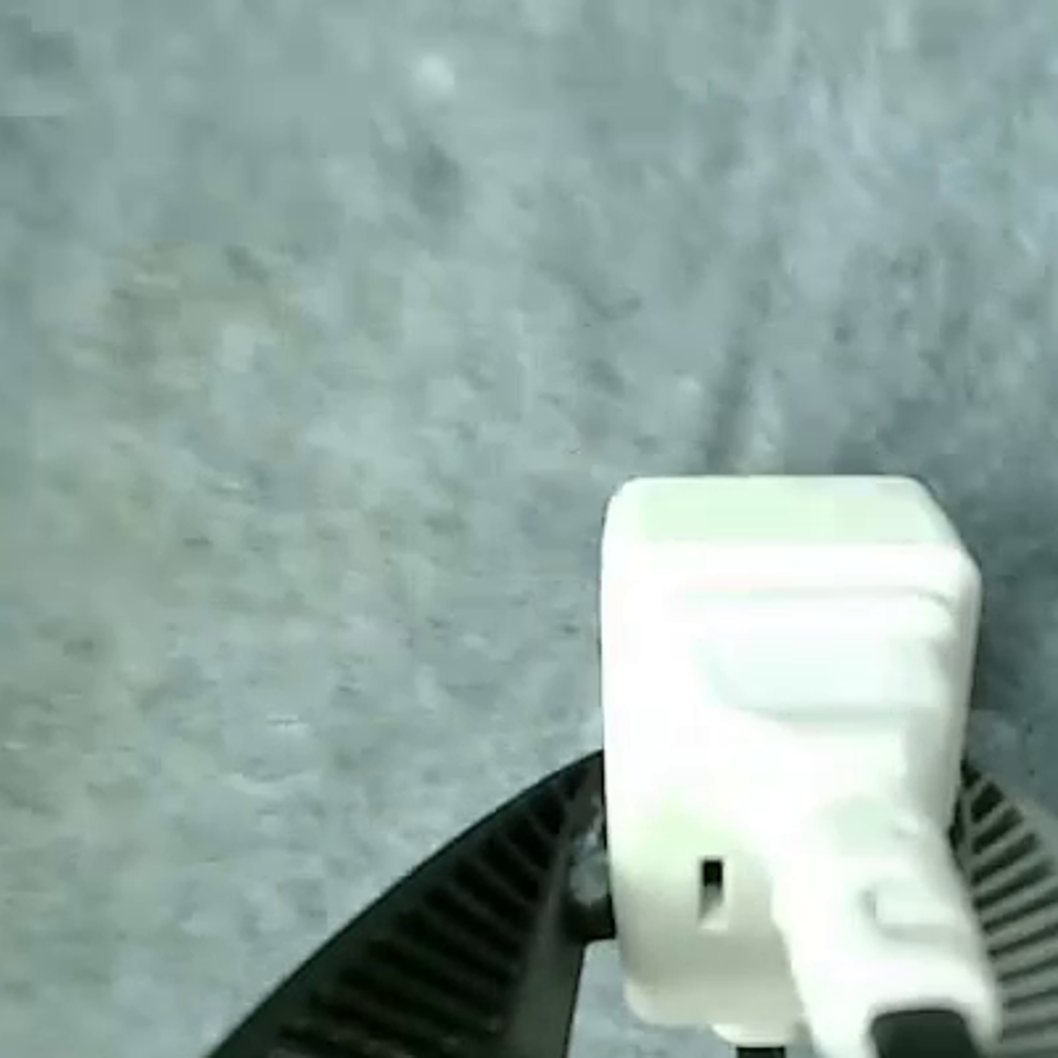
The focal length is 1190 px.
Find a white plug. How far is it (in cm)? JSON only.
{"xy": [787, 616], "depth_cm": 10.0}
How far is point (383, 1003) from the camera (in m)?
0.09
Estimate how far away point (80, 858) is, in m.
0.16
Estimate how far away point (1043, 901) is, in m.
0.10
